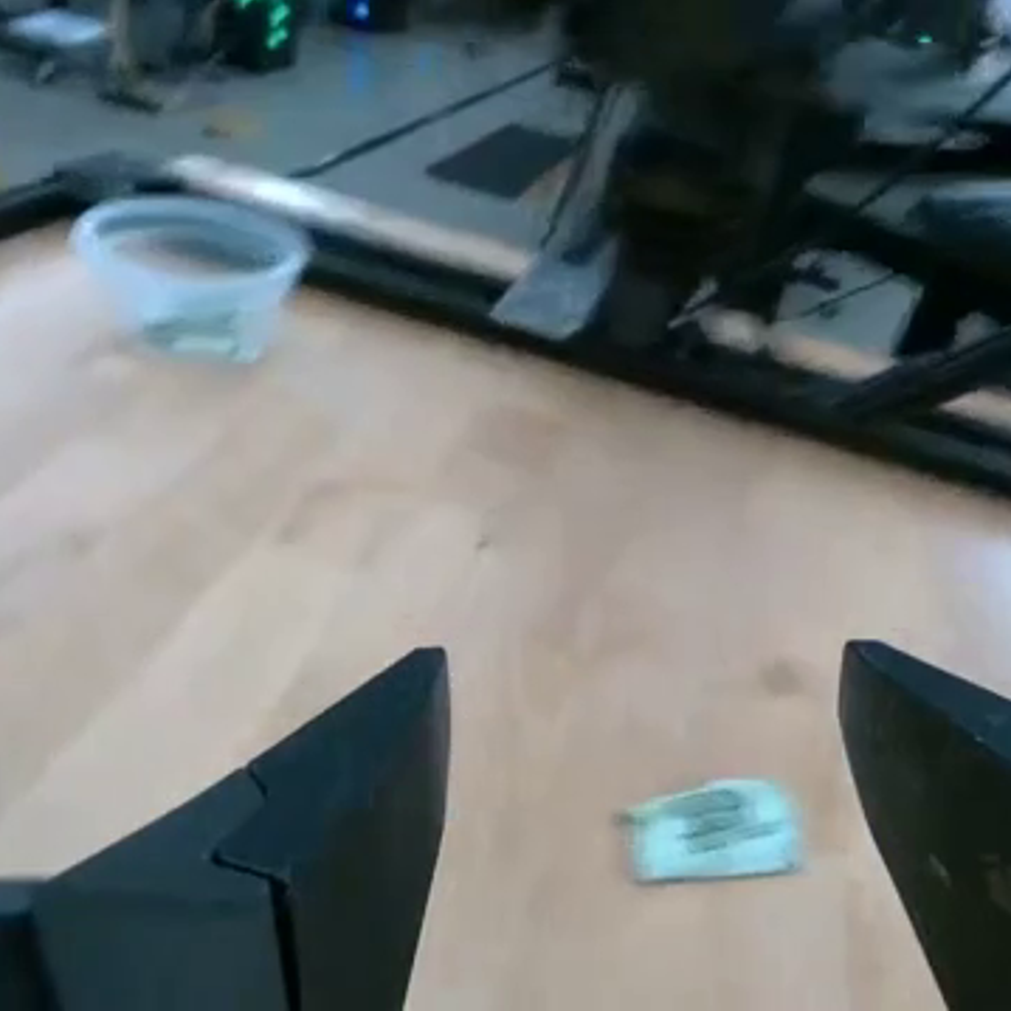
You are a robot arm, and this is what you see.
the lone packet est. width (m) = 0.030
distance from camera to the lone packet (m) = 0.282
